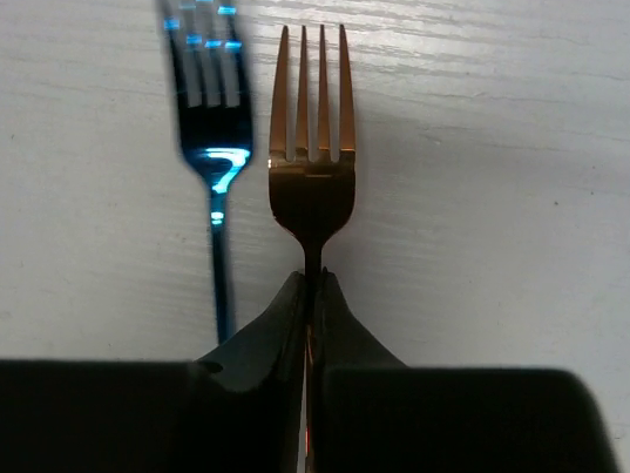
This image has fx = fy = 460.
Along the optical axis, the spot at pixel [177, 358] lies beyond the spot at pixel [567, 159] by 1 inch.
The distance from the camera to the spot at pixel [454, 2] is 5 inches.
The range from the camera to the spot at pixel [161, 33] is 5 inches.
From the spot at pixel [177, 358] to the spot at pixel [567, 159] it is 6 inches.
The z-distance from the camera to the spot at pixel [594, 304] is 6 inches.
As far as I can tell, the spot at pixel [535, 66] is 5 inches from the camera.
